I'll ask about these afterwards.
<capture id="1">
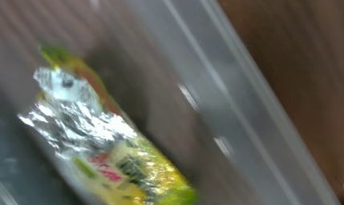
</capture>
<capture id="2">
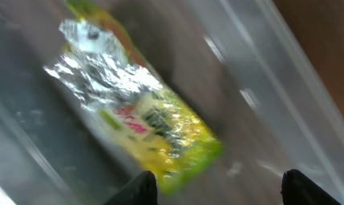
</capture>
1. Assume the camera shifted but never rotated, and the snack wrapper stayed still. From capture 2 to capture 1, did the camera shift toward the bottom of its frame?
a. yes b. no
b. no
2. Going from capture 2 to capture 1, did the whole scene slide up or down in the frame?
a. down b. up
a. down
